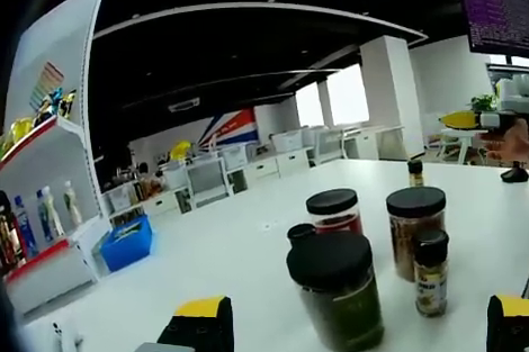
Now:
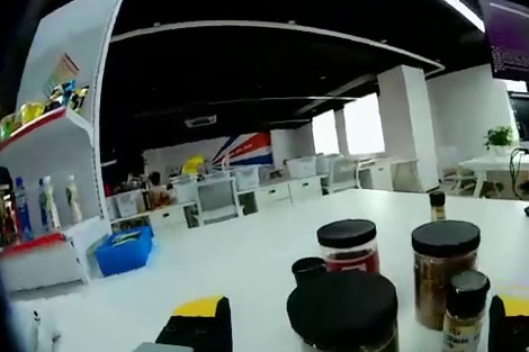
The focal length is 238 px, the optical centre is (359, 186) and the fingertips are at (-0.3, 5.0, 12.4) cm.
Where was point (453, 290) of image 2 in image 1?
[418, 244]
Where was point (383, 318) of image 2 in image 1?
[361, 265]
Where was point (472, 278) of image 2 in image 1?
[435, 234]
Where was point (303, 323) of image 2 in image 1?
[300, 272]
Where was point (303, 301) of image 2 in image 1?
[299, 258]
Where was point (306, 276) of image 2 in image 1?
[300, 239]
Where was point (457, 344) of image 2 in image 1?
[426, 290]
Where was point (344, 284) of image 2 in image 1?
[330, 242]
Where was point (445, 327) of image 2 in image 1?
[416, 276]
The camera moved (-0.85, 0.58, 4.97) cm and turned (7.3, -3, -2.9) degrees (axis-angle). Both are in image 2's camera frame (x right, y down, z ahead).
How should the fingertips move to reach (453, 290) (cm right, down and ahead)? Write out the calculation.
Match in image 1: (418, 244)
Lens distortion: too large to triangulate
Estimated depth ≈ 17.4 cm
Right of the camera ≈ 7.8 cm
Down from the camera ≈ 8.7 cm
Offset = (right, down, depth) − fingertips = (7.8, 8.7, 17.4) − (-0.3, 5.0, 12.4) = (8.1, 3.7, 5.0) cm
Between the fingers? no
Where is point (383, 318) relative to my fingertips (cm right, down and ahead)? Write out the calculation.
Match in image 1: (361, 265)
Lens distortion: too large to triangulate
Estimated depth ≈ 13.9 cm
Right of the camera ≈ 1.5 cm
Down from the camera ≈ 8.7 cm
Offset = (right, down, depth) − fingertips = (1.5, 8.7, 13.9) − (-0.3, 5.0, 12.4) = (1.8, 3.7, 1.5) cm
Between the fingers? no
